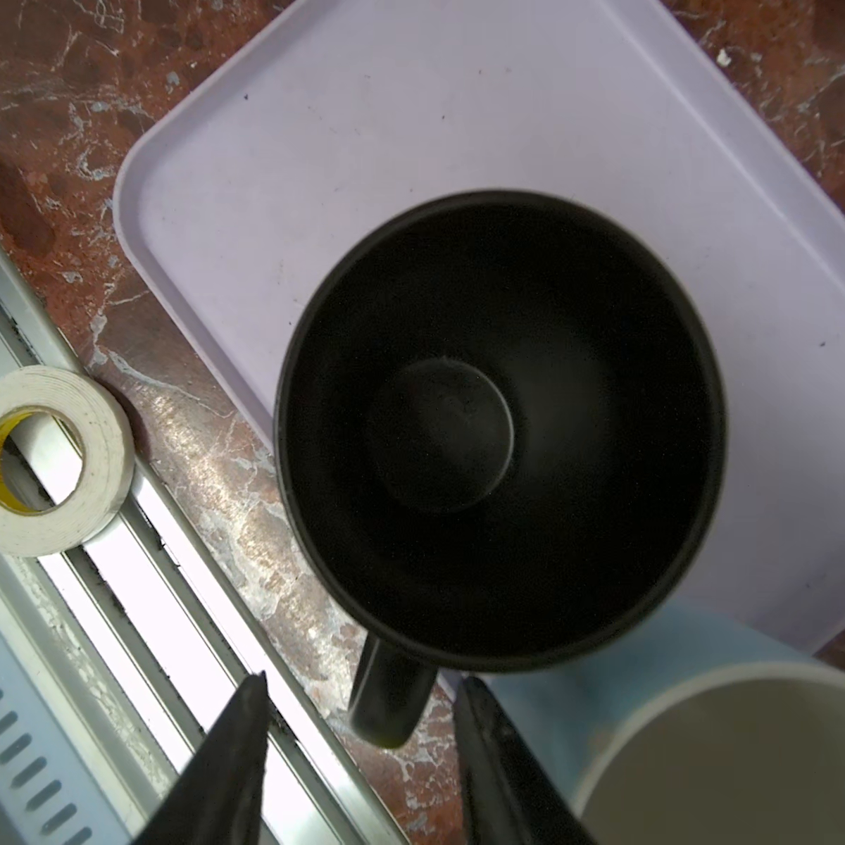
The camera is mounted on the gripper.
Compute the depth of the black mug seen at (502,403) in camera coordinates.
The z-distance from the camera to the black mug seen at (502,403) is 18.7 centimeters.

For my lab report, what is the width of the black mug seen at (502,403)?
Side to side, the width of the black mug seen at (502,403) is about 8.8 centimeters.

